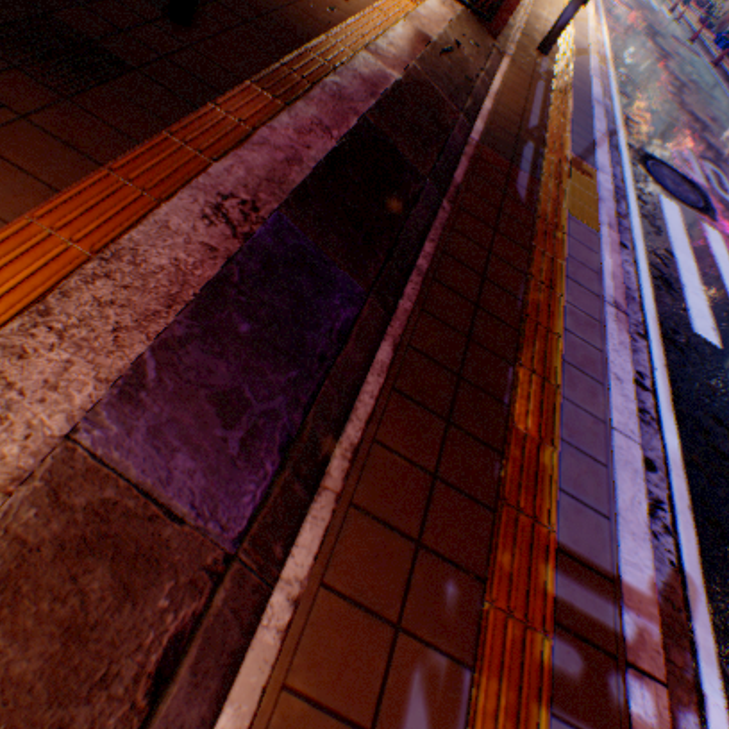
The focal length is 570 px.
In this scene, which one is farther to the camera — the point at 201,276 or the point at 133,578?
the point at 201,276

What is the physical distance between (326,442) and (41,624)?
1.21 m

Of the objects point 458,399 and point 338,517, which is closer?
point 338,517

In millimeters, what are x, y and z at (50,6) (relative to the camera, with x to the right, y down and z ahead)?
(-1843, -2111, 3177)

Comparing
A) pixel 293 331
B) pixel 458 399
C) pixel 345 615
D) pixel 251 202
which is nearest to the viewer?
pixel 345 615

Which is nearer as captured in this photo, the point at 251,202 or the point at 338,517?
the point at 338,517

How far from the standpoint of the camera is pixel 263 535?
83.7 inches

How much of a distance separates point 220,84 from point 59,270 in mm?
1965

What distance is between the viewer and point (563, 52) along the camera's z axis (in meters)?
9.52

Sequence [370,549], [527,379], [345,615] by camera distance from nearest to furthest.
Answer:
[345,615], [370,549], [527,379]

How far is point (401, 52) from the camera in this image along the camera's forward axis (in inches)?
203

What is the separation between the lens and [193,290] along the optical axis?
236cm

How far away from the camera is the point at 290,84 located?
389cm

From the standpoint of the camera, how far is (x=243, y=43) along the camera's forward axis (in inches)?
157

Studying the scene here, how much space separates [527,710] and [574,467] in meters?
1.29

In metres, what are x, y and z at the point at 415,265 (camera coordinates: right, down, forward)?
(0.33, -0.65, 3.62)

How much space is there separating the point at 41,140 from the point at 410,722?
2797 mm

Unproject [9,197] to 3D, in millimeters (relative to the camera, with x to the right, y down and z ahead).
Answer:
(-1444, -688, 2280)

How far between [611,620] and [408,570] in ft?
3.42

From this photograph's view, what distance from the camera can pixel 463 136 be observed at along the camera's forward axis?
17.1ft

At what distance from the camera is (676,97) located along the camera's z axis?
13125mm

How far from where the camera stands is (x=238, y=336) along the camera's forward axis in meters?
2.42

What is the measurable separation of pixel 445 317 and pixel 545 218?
2.12 m
